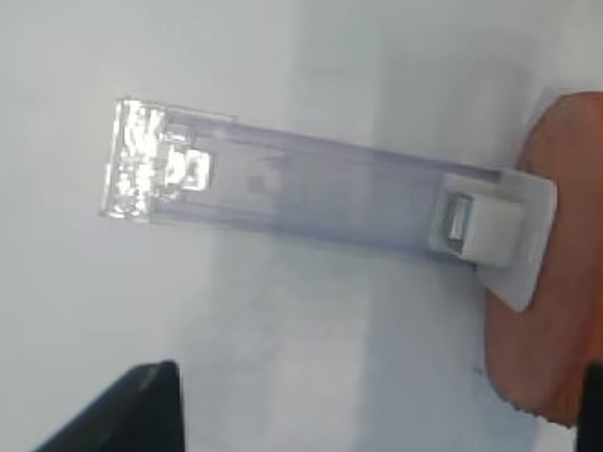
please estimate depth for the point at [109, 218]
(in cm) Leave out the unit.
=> 29.8
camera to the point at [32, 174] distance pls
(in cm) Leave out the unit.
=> 29.5
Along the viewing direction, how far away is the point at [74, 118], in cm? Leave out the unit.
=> 29.2
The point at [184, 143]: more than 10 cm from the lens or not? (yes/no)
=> yes
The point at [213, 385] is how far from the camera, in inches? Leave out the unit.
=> 12.2
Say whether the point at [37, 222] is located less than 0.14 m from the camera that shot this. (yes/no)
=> no
